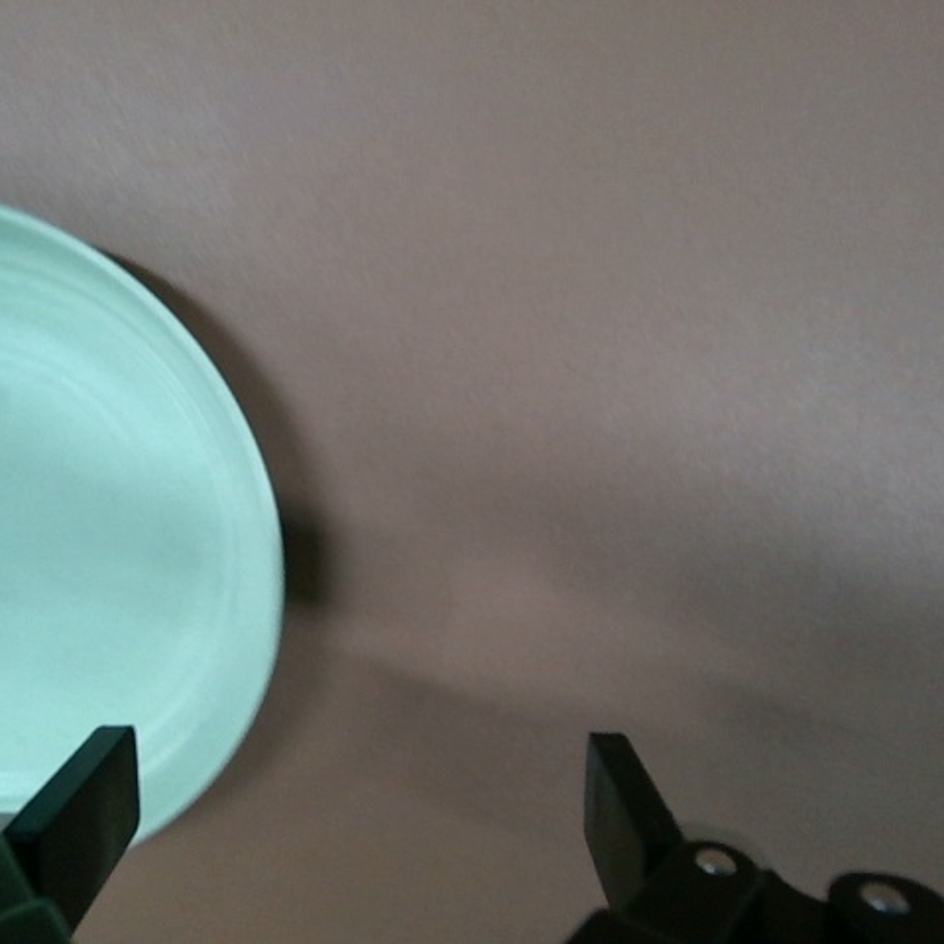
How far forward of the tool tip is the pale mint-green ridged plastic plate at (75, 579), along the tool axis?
about 7 centimeters
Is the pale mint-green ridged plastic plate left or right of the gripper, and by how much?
left by 9 centimeters
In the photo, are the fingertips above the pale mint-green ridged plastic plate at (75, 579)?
no
